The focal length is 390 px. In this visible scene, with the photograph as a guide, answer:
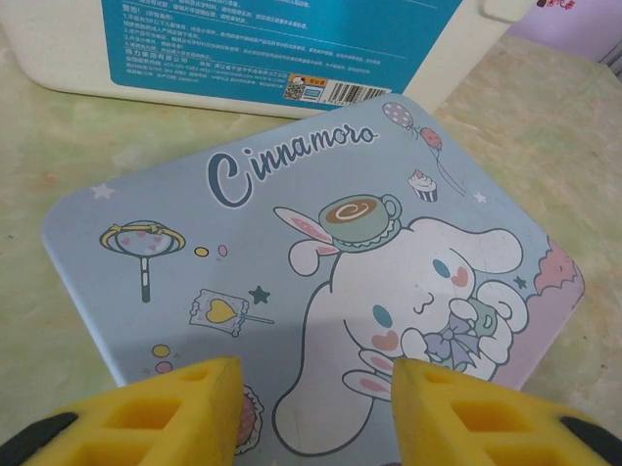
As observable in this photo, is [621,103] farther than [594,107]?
Yes

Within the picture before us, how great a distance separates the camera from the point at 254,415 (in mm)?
105

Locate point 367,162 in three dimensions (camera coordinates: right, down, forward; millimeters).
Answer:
(25, -32, 173)

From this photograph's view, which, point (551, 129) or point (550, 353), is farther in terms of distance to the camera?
point (551, 129)

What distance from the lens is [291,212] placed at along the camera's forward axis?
14.8cm

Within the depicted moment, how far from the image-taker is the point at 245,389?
4.22 inches

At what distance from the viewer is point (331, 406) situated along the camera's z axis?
0.362 feet

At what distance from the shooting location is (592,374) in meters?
0.239

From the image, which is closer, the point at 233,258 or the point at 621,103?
the point at 233,258

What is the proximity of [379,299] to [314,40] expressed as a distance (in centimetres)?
15.7

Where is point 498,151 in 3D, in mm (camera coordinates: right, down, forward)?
(169, -74, 346)

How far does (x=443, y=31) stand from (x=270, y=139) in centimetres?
13.8

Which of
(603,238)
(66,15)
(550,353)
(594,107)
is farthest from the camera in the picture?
(594,107)

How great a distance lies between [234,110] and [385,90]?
10.3 centimetres

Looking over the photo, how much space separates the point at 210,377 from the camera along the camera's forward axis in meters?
0.078

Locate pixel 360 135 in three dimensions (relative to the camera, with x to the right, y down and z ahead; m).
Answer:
(0.023, -0.046, 0.180)

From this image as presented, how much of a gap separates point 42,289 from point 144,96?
0.413 ft

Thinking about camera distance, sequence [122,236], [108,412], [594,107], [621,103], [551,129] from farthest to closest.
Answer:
[621,103], [594,107], [551,129], [122,236], [108,412]

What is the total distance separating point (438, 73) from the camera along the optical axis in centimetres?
25.7

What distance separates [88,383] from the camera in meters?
0.151

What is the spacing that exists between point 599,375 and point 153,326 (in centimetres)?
26.9

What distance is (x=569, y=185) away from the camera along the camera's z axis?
354 mm

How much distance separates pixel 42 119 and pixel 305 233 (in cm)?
17.2
